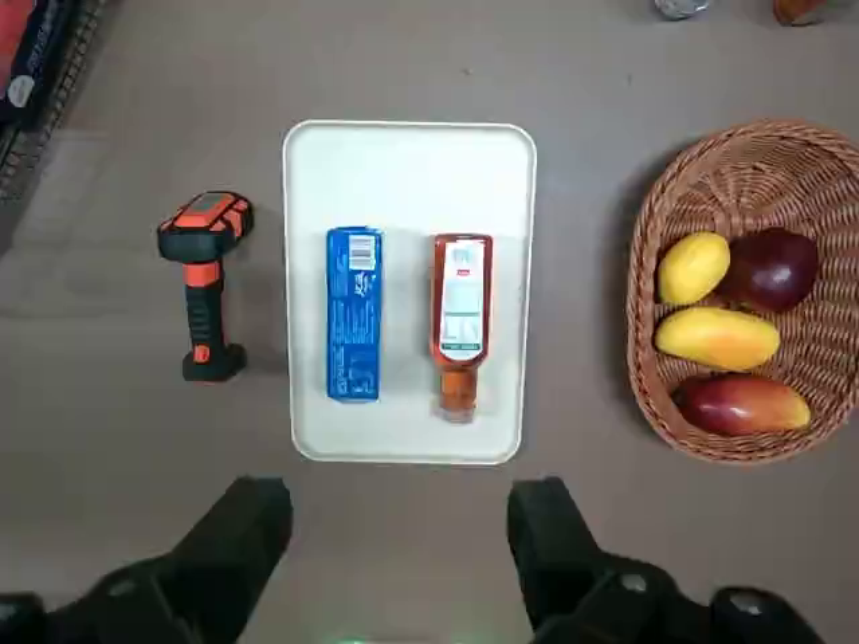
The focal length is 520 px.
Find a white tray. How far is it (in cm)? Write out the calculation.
Pixel: (416, 181)
Edges: (402, 462), (410, 124)
Size in the image = √((410 - 402)² + (462 - 124)²) = 338 px
Real size ≈ 37.9 cm
Distance = focal length × real size / size in the image = 520 × 37.9 / 338 = 58.3 cm
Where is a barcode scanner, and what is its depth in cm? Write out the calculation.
Pixel: (216, 220)
Edges: (205, 193), (205, 380)
Size in the image = 380 - 193 = 187 px
Real size ≈ 19.1 cm
Distance = focal length × real size / size in the image = 520 × 19.1 / 187 = 53.1 cm
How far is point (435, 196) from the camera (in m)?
0.555
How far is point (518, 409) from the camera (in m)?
0.599
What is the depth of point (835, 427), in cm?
53.4
